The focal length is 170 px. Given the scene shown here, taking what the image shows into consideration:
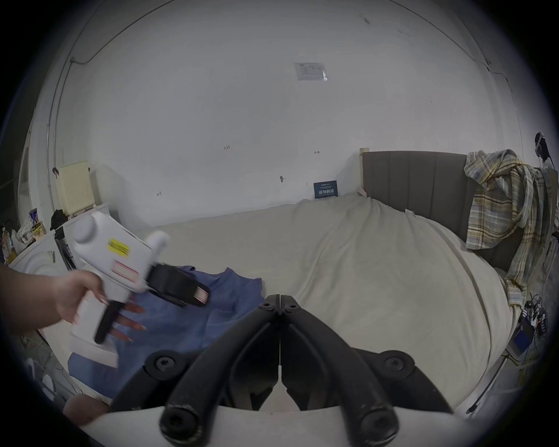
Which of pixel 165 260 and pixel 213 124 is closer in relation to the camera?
pixel 165 260

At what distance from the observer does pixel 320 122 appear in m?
1.00

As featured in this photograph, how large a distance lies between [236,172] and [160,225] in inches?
29.94

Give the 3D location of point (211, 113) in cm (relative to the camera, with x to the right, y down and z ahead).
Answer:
(-47.8, -77.6, 93.5)

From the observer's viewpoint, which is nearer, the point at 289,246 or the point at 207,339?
the point at 207,339

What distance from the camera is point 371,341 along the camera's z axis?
21.5 centimetres

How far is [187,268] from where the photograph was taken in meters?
0.51

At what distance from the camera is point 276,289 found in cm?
38.6

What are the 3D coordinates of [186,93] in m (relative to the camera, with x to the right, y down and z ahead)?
(-0.696, -0.971, 0.852)

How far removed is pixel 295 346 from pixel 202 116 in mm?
1319

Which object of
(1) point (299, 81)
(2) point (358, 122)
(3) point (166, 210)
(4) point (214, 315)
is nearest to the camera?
(4) point (214, 315)

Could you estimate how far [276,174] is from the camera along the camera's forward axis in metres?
1.12

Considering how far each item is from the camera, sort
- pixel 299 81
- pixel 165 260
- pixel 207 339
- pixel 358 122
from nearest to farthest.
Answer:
pixel 207 339 < pixel 165 260 < pixel 299 81 < pixel 358 122

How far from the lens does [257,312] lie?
0.285 ft

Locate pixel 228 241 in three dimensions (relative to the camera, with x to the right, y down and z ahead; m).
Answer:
(-0.219, 0.077, 0.681)

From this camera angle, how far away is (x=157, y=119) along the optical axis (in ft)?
2.94

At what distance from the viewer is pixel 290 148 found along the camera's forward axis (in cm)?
106.0

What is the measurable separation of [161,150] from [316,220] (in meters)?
1.24

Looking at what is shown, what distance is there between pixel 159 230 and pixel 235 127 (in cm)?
90.8

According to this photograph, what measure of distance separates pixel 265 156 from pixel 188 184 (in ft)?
1.98

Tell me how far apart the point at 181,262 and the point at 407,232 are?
2.767 feet

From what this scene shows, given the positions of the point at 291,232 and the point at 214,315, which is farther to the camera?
the point at 291,232

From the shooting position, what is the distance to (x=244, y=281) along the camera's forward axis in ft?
1.40
